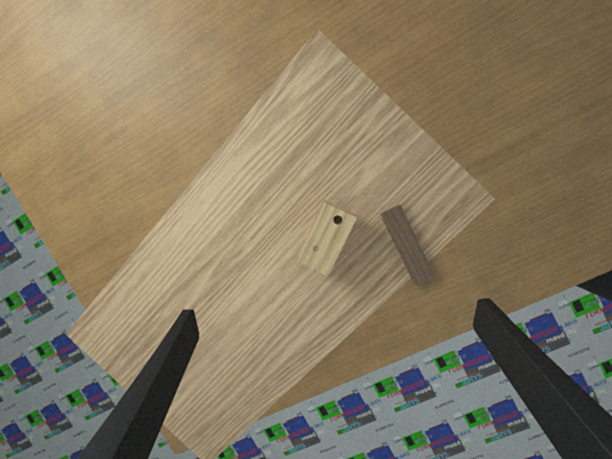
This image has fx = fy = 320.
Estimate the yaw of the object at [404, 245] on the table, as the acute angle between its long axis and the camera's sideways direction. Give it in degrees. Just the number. 63
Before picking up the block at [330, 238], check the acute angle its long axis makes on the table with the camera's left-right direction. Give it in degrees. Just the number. 66
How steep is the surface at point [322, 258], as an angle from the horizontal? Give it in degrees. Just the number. 0
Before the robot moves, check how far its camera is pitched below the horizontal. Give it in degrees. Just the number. 79
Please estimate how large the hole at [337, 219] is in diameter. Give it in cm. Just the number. 1.1
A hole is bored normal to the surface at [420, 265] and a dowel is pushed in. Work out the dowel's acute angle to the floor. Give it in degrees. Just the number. 90
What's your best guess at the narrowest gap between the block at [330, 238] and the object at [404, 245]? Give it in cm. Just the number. 2.9
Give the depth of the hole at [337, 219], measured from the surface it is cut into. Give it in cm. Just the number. 1.8
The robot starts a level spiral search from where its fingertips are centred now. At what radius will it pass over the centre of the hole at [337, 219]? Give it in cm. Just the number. 1.0
